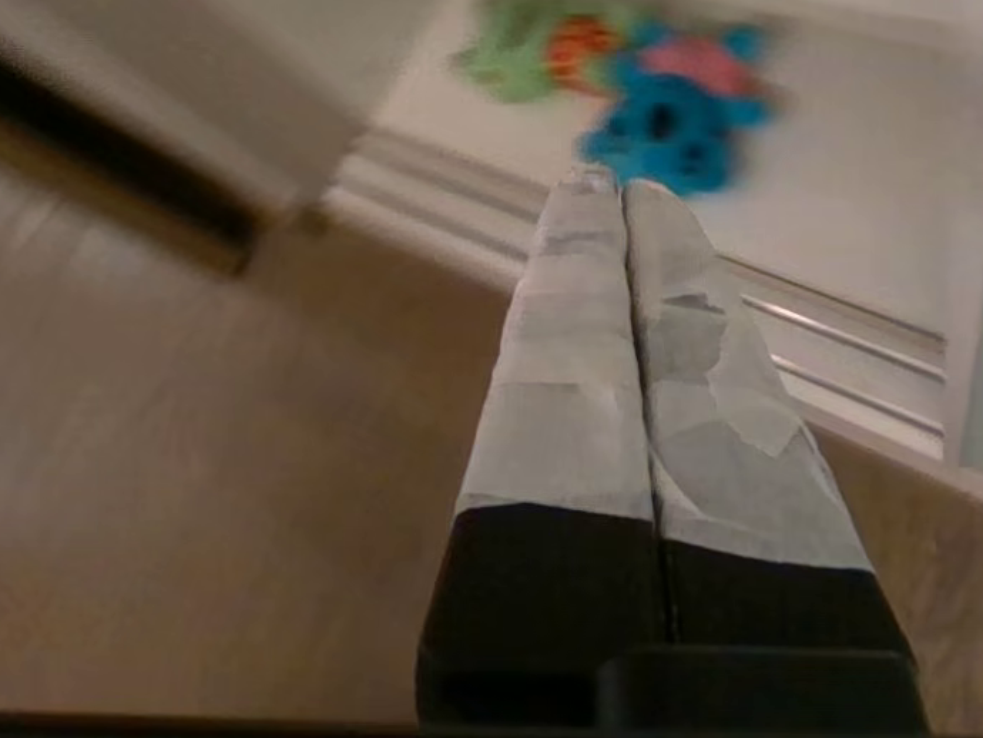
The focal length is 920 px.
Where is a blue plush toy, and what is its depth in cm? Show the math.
Pixel: (661, 138)
Edges: (616, 70), (740, 127)
Size in pixels = √((740 - 616)² + (127 - 70)²) = 136 px
Real size ≈ 12.9 cm
Depth = focal length · real size / size in pixels = 920 · 12.9 / 136 = 87.3 cm
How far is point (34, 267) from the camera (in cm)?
132.5
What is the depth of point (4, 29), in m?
0.759
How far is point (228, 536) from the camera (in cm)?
104.7
